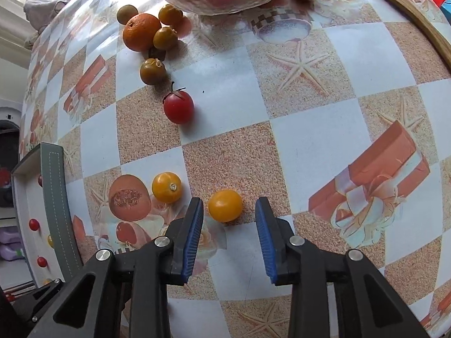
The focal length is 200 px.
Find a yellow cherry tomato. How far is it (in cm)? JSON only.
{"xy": [167, 187], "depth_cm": 12.8}
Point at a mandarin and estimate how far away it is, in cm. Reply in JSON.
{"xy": [139, 31], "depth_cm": 13.8}
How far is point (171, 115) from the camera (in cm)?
13.3
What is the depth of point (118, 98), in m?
0.170
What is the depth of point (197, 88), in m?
0.147
